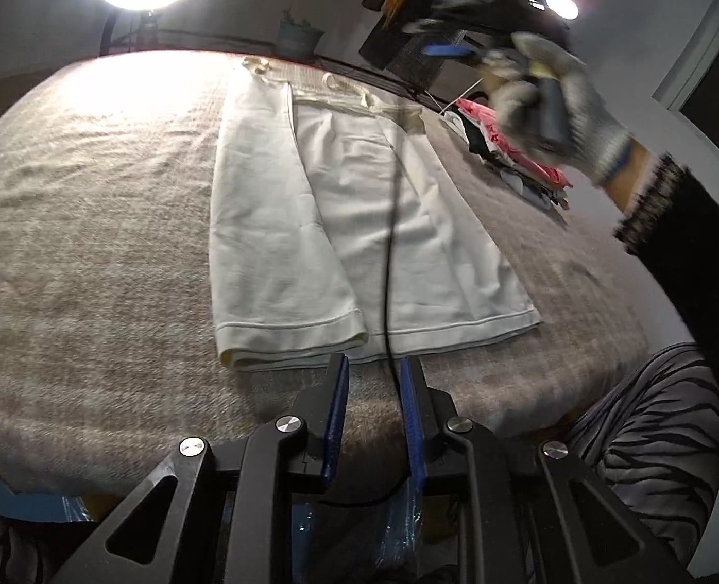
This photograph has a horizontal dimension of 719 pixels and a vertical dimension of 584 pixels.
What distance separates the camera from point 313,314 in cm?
19.0

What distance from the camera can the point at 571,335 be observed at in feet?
0.994

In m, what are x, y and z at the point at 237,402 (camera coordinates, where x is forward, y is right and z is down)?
(0.149, -0.063, 0.057)

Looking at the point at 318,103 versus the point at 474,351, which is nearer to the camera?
the point at 474,351

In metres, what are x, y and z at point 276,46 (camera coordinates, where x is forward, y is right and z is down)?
(0.758, -0.274, -0.773)

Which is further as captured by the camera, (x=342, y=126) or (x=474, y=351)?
(x=342, y=126)

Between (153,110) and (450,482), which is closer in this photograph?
(450,482)

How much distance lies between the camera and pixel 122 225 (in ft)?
0.569

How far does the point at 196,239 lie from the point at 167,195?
54mm

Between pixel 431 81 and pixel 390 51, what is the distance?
277 mm

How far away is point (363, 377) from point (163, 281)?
0.446ft

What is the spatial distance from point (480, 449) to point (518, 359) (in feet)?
0.669

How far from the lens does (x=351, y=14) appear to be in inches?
40.43

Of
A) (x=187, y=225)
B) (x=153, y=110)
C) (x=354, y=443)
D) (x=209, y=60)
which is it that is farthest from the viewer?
(x=209, y=60)

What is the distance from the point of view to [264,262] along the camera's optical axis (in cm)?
19.8

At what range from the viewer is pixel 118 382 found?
125 millimetres

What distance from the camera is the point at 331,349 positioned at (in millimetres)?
182

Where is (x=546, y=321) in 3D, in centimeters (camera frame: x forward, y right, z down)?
(29.1, 19.6, 3.2)

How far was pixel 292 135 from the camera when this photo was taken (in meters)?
0.298

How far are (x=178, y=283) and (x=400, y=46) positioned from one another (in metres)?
0.946

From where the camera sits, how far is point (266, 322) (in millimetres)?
175

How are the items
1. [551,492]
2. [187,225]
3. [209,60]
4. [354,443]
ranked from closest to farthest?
1. [551,492]
2. [354,443]
3. [187,225]
4. [209,60]

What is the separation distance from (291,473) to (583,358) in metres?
0.349
